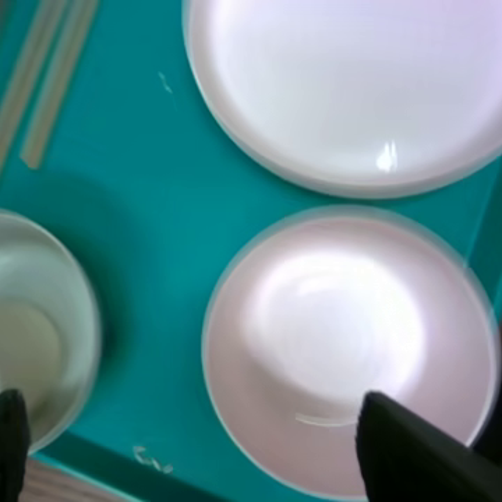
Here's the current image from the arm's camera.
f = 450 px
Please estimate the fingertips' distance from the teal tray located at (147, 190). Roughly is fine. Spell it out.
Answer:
one hundred seventy-nine millimetres
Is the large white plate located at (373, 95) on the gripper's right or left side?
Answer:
right
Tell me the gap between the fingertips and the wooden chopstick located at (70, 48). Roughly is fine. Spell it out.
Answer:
two hundred forty-six millimetres
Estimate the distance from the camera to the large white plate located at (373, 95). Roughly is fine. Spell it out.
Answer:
two hundred thirty-nine millimetres
